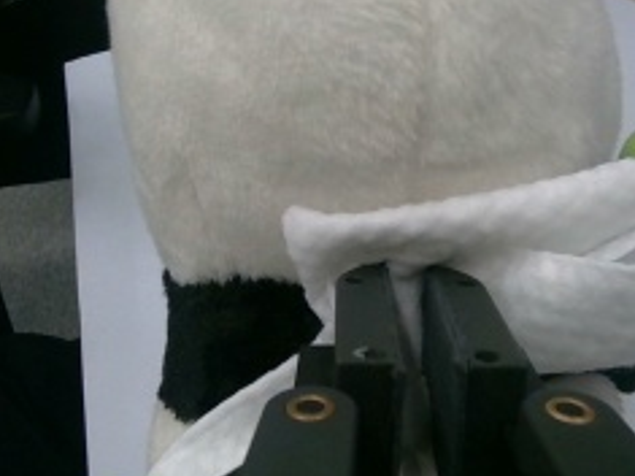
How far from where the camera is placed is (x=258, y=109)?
134mm

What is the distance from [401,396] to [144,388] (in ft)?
0.700

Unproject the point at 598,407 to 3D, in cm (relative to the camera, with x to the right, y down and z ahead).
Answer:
(3.3, 2.0, 6.6)

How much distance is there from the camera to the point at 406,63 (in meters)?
0.127

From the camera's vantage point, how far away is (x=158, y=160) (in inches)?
5.78

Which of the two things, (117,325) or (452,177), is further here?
(117,325)

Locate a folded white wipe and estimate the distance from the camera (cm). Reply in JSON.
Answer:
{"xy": [585, 271], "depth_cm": 9.4}

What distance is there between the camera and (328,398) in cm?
6.9

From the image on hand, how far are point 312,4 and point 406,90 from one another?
0.090 feet

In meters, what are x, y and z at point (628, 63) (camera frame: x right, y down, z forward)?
(0.240, -0.134, 0.446)

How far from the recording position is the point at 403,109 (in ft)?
0.422

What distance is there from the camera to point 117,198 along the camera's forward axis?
38.4 cm

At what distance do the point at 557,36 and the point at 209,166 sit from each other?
83mm

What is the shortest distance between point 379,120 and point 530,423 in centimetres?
8.1

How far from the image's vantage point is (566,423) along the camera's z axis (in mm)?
63

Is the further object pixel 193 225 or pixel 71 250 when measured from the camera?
pixel 71 250

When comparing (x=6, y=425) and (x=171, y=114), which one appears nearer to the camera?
(x=171, y=114)

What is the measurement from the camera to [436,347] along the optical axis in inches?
3.45
